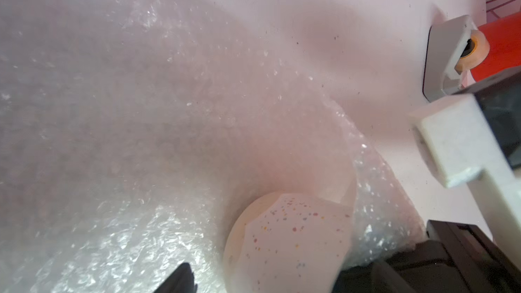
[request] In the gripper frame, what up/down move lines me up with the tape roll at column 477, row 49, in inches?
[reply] up by 2.0 in
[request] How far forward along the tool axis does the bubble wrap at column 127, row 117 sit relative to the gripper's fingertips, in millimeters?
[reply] 71 mm
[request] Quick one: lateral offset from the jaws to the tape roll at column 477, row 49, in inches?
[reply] right by 10.8 in
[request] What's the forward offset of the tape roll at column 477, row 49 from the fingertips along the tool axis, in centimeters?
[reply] 28.6 cm
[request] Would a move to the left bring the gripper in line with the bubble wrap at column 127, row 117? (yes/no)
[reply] yes
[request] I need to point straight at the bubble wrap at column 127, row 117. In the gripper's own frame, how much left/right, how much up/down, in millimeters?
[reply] left by 92 mm / up by 38 mm
